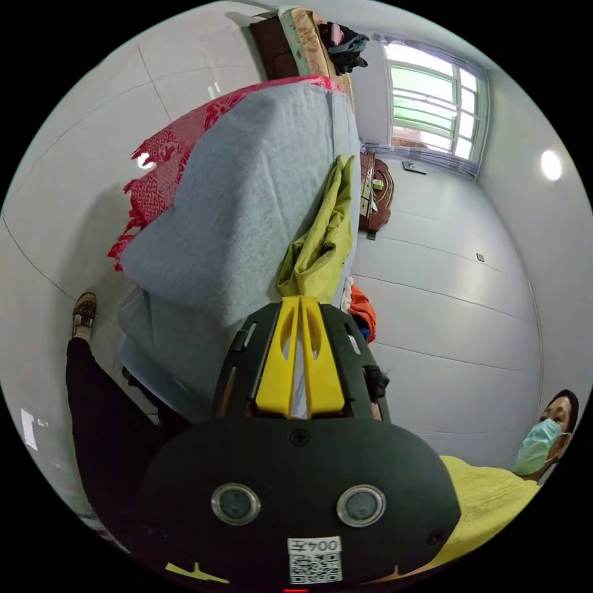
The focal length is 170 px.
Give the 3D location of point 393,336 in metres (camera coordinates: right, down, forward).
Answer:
(0.921, 0.327, 1.575)

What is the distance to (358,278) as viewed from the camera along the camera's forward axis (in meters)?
1.86

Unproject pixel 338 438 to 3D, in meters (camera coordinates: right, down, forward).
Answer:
(0.012, 0.044, 0.046)

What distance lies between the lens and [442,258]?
5.838 feet

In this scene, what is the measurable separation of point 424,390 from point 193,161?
2.05 metres

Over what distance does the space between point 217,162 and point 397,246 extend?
2.31 metres

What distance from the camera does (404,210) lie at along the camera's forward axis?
2191 mm

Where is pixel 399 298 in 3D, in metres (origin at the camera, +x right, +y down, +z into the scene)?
(1.055, -0.049, 1.704)

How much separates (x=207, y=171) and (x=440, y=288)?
2.29 meters

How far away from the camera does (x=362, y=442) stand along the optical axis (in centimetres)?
4.4

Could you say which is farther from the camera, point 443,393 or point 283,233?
point 443,393

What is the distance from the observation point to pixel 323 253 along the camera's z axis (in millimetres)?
316

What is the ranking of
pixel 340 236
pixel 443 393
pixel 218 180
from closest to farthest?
pixel 218 180, pixel 340 236, pixel 443 393

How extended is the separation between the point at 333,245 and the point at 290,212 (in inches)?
4.02

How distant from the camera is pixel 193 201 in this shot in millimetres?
173

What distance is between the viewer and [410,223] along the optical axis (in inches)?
81.68

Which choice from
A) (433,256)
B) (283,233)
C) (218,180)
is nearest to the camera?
(218,180)

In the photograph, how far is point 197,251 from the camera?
0.560ft

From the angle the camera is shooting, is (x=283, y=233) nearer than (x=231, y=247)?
No

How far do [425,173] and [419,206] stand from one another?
139.2 centimetres

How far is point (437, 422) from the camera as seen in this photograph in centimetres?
115.4

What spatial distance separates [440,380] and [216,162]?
2112 millimetres

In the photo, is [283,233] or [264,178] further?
[283,233]
